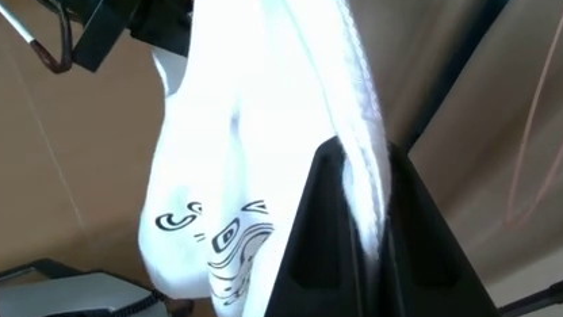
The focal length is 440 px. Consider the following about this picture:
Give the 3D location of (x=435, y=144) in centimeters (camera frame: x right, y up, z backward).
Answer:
(38.5, 3.6, -105.8)

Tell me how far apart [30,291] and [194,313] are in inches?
14.78

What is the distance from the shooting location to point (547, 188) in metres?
0.760

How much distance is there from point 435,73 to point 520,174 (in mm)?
264

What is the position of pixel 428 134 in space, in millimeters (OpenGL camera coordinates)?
(374, 60, -1077)

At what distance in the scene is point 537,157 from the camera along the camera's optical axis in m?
0.758

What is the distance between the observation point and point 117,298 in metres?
1.064

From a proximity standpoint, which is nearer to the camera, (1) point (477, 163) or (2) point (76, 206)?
(1) point (477, 163)

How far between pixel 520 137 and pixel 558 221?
173 millimetres

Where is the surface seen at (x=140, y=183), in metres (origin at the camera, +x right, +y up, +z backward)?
(-0.415, -0.075, -1.335)

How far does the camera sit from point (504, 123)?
2.641 feet

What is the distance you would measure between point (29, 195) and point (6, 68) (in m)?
0.475

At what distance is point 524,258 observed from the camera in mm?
894

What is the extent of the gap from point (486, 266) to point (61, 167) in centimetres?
122.1

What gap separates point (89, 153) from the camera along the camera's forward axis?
1.365 metres

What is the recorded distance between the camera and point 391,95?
103.2 cm

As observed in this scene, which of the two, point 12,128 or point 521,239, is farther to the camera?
point 12,128

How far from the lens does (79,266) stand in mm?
1205

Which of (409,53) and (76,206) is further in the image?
(76,206)

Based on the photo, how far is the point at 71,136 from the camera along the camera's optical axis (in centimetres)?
138.9

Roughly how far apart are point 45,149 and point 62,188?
14.8 centimetres
